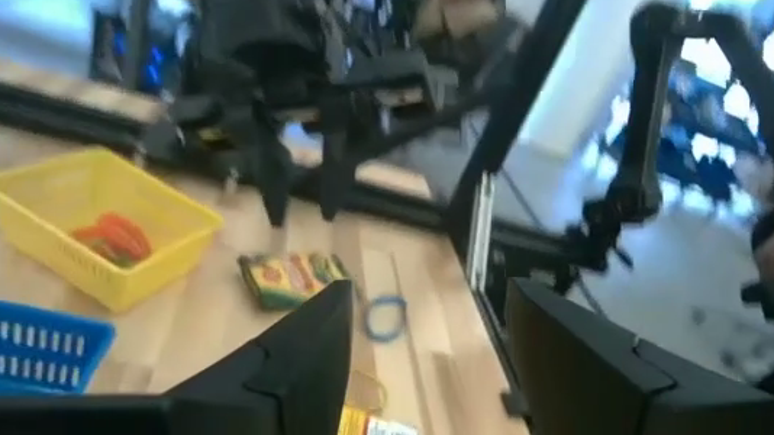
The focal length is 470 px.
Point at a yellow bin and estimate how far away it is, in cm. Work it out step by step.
Pixel: (50, 196)
Opposite edges: (22, 168), (184, 274)
Span in the image = sqrt((184 - 22)^2 + (274 - 168)^2) = 194 px
Actual span ≈ 15.6 cm
Depth = focal length * actual span / span in the image = 470 * 15.6 / 194 = 37.8 cm
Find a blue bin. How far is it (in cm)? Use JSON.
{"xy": [7, 348], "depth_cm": 28.7}
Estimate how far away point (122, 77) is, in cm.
183.9
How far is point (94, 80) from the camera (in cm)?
222.0
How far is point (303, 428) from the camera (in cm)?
6.6
